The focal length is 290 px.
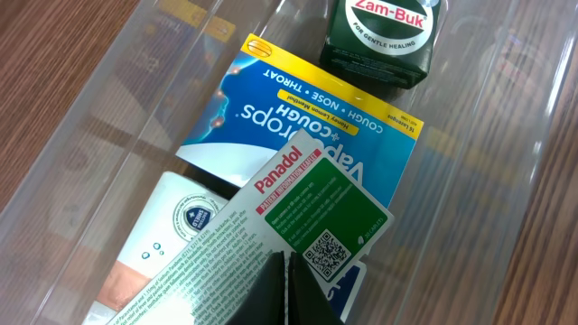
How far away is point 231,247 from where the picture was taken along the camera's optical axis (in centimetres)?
10.7

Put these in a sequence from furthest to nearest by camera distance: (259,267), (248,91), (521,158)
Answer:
(521,158) > (248,91) > (259,267)

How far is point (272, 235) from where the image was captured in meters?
0.109

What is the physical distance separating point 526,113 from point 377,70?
12.2cm

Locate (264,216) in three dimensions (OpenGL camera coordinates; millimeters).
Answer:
(-10, -20, -110)

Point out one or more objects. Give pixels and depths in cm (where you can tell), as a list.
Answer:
- Panadol box (311, 203): 11.2 cm
- white box (183, 255)

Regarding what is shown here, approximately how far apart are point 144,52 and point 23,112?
0.263 feet

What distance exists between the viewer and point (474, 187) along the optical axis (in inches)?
7.65

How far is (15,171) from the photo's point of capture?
0.559ft

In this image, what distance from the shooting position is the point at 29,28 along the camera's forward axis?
0.604ft

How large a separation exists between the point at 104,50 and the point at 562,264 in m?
0.330

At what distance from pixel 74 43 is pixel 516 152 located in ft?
0.993

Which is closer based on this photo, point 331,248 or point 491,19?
point 331,248

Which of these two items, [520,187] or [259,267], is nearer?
[259,267]

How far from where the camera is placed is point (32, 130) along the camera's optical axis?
17.5 cm

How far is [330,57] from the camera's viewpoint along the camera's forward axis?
0.175m

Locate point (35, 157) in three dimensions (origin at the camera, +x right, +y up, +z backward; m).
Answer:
(-0.151, 0.003, -0.172)

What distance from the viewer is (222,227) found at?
109 mm
